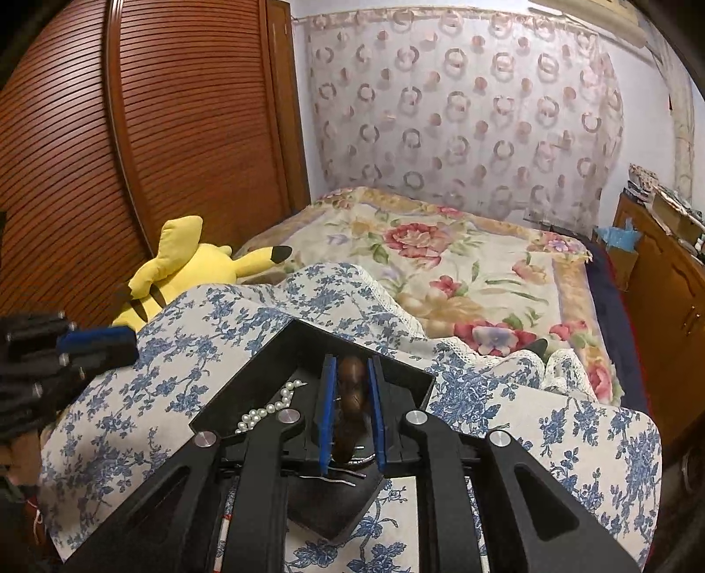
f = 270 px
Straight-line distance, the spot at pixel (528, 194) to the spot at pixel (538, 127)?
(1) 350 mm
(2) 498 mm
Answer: 2
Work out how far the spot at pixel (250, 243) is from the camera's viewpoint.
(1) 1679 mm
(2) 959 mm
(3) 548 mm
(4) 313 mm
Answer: 2
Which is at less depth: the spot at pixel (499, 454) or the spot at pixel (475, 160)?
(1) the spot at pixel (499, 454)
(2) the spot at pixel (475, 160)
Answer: 1
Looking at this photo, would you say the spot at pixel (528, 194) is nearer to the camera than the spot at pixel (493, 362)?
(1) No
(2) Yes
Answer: 1
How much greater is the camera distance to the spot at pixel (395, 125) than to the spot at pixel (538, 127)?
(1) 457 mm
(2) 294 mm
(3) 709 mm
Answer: 1
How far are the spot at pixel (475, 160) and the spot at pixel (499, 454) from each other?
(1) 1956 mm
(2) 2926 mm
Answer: 1
